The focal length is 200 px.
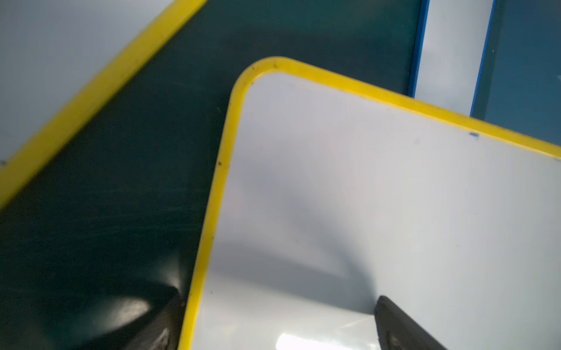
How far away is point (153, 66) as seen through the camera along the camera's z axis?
7.5 centimetres

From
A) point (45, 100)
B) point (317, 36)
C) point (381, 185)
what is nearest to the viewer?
point (45, 100)

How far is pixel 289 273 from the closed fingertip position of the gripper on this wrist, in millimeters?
12

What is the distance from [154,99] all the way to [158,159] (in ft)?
0.071

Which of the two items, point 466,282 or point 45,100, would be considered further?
point 466,282

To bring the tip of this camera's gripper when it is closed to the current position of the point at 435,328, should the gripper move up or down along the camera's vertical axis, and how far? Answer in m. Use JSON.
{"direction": "down", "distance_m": 0.020}

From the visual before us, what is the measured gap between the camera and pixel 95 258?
75mm

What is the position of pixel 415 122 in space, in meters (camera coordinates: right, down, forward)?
(0.060, -0.026, 0.085)

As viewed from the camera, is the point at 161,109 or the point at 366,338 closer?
the point at 161,109

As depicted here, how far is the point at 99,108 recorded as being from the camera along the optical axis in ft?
0.224

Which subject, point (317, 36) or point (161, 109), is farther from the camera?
point (317, 36)

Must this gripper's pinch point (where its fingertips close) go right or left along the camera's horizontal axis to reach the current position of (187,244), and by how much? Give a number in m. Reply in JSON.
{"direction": "left", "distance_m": 0.043}

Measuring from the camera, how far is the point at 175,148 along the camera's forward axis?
0.084 metres

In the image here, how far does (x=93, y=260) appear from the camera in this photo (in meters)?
0.075

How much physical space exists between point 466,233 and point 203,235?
127 mm

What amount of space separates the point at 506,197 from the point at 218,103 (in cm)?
14.6

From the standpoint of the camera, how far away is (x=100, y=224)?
74 mm

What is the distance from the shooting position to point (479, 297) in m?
0.103

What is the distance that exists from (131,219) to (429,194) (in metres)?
0.131

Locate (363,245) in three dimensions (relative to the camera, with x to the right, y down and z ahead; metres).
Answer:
(0.041, 0.027, 0.094)

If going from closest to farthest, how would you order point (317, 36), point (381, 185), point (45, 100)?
point (45, 100) → point (381, 185) → point (317, 36)

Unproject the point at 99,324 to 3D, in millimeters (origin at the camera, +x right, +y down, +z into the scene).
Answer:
(-72, 53, 79)

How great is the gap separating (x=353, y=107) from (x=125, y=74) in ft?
0.287

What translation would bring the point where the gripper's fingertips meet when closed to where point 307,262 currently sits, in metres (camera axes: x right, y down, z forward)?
(0.014, -0.015, 0.001)

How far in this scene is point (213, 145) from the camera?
0.091 m

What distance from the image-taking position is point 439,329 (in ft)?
0.338
